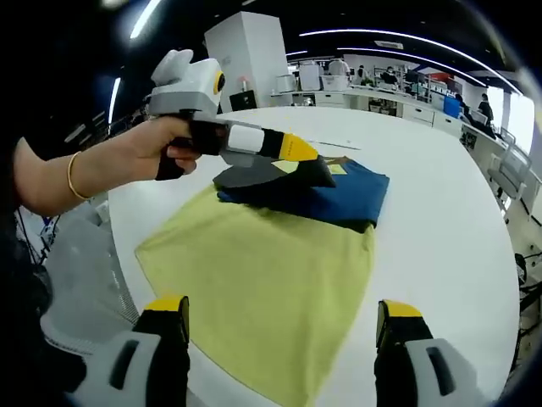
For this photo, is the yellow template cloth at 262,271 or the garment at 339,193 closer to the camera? yellow template cloth
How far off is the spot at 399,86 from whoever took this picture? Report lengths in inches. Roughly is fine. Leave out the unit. 132
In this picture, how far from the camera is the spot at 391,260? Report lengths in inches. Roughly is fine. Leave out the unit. 8
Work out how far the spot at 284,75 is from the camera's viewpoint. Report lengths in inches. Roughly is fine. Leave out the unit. 78
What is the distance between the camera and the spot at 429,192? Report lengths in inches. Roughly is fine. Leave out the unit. 10
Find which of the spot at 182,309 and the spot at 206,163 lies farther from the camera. spot at 206,163
